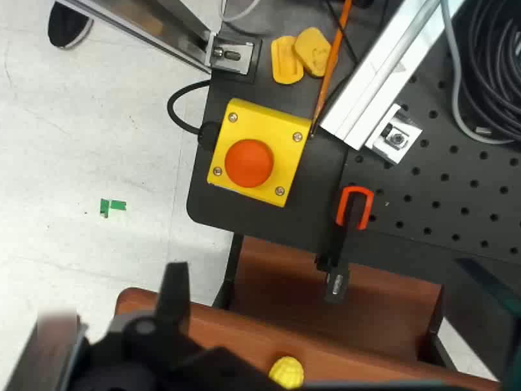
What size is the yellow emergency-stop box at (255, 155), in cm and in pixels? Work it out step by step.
True size ~ 8.5 cm
Endpoints: (244, 195), (270, 108)
Size in pixels = sqrt((270 - 244)**2 + (195 - 108)**2) = 91 px
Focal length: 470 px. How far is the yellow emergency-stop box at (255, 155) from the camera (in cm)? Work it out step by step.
Distance = focal length * true size / size in pixels = 470 * 8.5 / 91 = 43.9 cm
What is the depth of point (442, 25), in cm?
39.8
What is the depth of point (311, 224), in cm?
48.1
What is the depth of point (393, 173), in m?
0.446
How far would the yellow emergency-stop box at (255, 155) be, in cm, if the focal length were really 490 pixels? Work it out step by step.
Distance = focal length * true size / size in pixels = 490 * 8.5 / 91 = 45.8 cm
